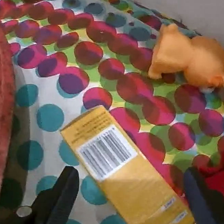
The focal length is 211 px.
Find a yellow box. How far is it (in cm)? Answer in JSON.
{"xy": [127, 178], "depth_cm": 10.6}
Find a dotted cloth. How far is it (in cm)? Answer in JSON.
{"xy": [52, 117], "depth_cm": 17.0}
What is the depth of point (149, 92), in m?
0.193
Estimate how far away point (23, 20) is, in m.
0.217
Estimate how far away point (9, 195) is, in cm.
13.6
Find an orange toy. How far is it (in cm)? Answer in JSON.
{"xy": [192, 58], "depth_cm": 16.8}
